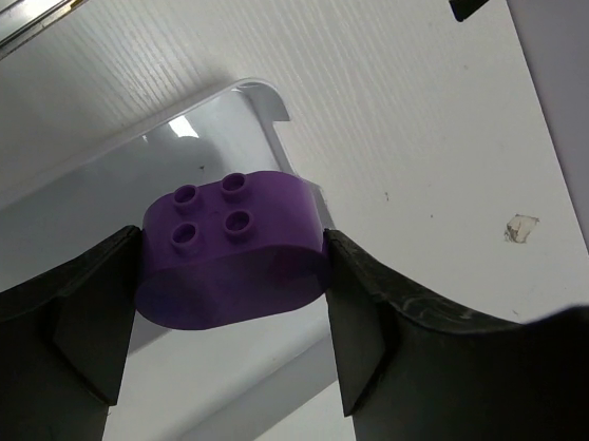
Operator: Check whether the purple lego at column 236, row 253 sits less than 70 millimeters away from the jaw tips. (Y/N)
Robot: Y.
